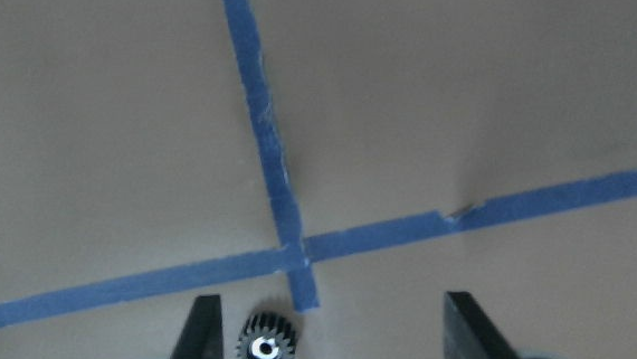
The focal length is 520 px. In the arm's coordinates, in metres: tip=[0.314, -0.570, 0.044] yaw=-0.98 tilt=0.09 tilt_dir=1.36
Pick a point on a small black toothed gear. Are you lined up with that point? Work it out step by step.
Small black toothed gear: at (266, 339)
Going straight down, the gripper lands at: (331, 278)
Gap right in the picture: about -0.025 m
Gap up in the picture: about -0.025 m
Picture right, in the arm's axes = (cos(yaw), sin(yaw)) = (cos(-0.98), sin(-0.98)) = (0.557, -0.830)
Picture up, in the arm's axes = (-sin(yaw), cos(yaw)) = (0.830, 0.557)
Move = gap right * picture right + gap up * picture up = -0.025 * (0.557, -0.830) + (-0.025) * (0.830, 0.557) = (-0.035, 0.007) m
New position = tip + move = (0.314, -0.570) + (-0.035, 0.007) = (0.279, -0.563) m
Length of the move = sqrt((-0.035)^2 + 0.007^2) = 0.036 m
Lined up (within 0.02 m)? 0.036 >= 0.02, so no
